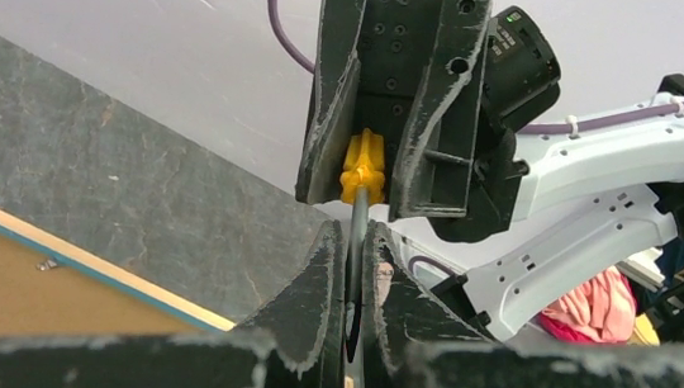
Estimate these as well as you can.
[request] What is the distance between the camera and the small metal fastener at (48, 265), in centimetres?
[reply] 47.2 cm
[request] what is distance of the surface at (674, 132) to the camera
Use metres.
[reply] 0.414 m
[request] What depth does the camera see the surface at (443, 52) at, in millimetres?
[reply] 225 mm
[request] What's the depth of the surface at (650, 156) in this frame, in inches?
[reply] 16.4 in
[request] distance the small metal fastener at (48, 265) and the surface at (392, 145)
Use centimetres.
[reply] 36.5 cm
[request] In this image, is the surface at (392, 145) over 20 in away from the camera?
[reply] No
